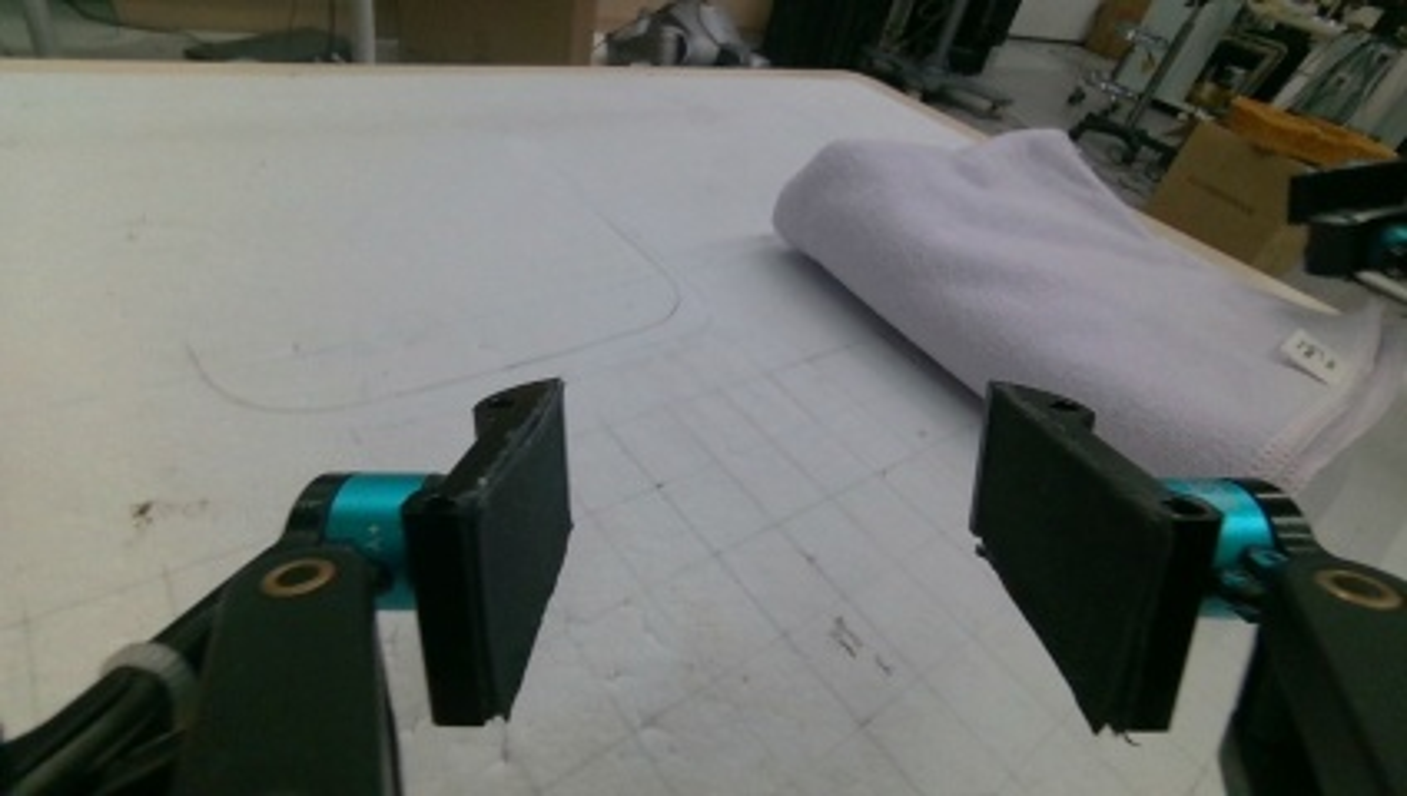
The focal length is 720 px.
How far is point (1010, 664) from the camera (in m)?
0.157
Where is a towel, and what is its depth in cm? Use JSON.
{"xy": [980, 240], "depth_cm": 25.0}
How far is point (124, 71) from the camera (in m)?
0.290
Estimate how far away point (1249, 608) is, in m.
0.065
